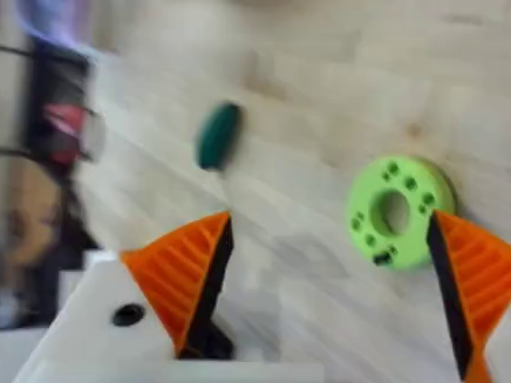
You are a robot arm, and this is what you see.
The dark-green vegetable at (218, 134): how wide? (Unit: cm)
Maybe 4.2 centimetres.
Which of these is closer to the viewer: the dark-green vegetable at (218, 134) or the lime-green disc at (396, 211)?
That's the lime-green disc.
